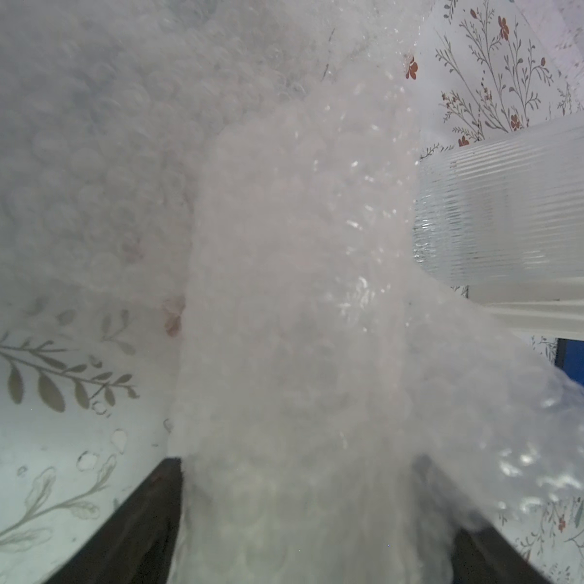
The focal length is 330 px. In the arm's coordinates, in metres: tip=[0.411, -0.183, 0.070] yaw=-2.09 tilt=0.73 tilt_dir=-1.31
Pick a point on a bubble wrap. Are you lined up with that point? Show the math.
Bubble wrap: at (117, 151)
Spot straight below the gripper: (236, 413)
Error right in the image ≈ -0.047 m
Error up in the image ≈ 0.099 m
Image right, in the arm's axes = (cos(yaw), sin(yaw)) = (cos(-2.09), sin(-2.09)) = (-0.496, -0.868)
Image up, in the arm's axes = (-sin(yaw), cos(yaw)) = (0.868, -0.496)
Move = error right · image right + error up · image up = -0.047 · (-0.496, -0.868) + 0.099 · (0.868, -0.496) = (0.109, -0.008) m
New position = tip + move = (0.411, -0.183) + (0.109, -0.008) = (0.520, -0.191) m
Distance to move = √(0.109² + (-0.008)²) = 0.109 m
Lined up (within 0.02 m)? 0.109 ≥ 0.02, so no
